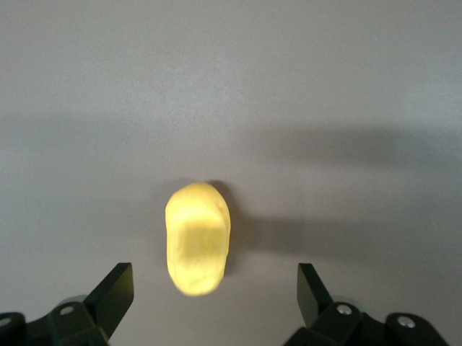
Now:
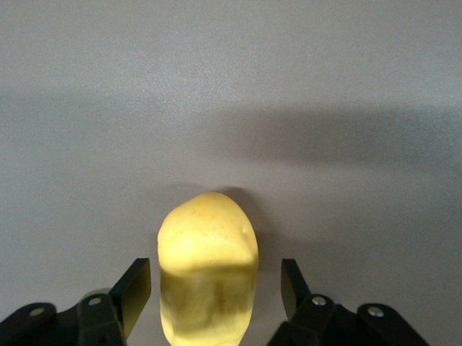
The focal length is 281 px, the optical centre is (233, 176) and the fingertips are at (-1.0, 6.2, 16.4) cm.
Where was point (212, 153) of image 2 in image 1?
[203, 158]
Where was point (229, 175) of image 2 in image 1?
[215, 172]
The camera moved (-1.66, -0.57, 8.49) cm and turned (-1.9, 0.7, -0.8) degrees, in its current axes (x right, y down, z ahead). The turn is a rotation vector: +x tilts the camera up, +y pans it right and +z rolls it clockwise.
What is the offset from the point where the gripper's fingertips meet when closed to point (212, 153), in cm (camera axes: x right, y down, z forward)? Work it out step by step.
Match in image 1: (203, 158)
Lens distortion: small
With the camera's turn undone = (203, 158) rotated by (1.9, -0.7, 0.8) degrees = (200, 148)
Disparity in x = 200 - 212 = -12 px
Pixels from centre = 200 - 233 = -33 px
Depth = (focal length · move right - pixels from centre · move ahead) / disparity = (281 · (-1.66) - (-33) · 8.49) / (-12) = (-466.46 - (-280.17)) / (-12) = -186.29 / (-12) = 15.5 cm
Right of the camera = (x - centre x) · depth / focal length = (212 - 233) · 15.5 / 281 = -1.2 cm
Down from the camera = (y - centre y) · depth / focal length = (153 - 176) · 15.5 / 281 = -1.3 cm
From the fingertips = (right, down, depth) - fingertips = (-1.2, -1.3, 15.5) - (-1.0, 6.2, 16.4) = (-0.2, -7.5, -0.9) cm
Would closing now pinch that exact spot? no
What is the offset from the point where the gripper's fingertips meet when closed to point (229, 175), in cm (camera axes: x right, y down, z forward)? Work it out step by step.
Match in image 1: (215, 172)
Lens distortion: small, but there's too little parallax to triangulate reliably
Depth by eye ≈ 15.6 cm
Right of the camera = (x - centre x) · depth / focal length = (229 - 233) · 15.6 / 281 = -0.2 cm
Down from the camera = (y - centre y) · depth / focal length = (175 - 176) · 15.6 / 281 = -0.1 cm
From the fingertips = (right, down, depth) - fingertips = (-0.2, -0.1, 15.6) - (-1.0, 6.2, 16.4) = (0.8, -6.3, -0.8) cm
Would closing now pinch that exact spot? no
